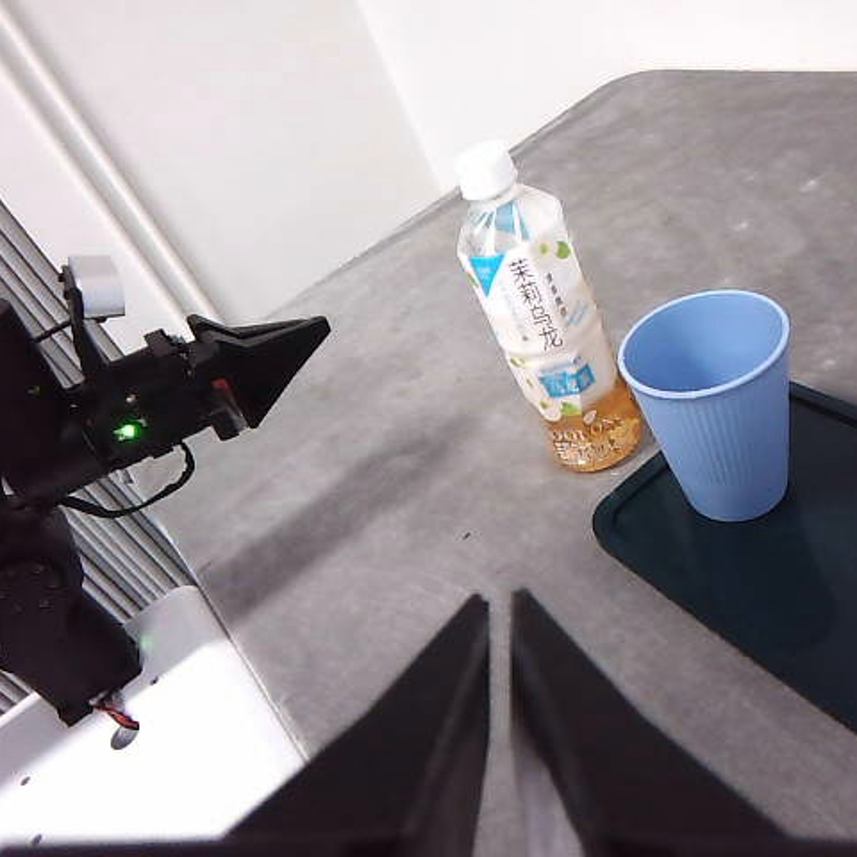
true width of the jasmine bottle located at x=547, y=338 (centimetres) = 5.7
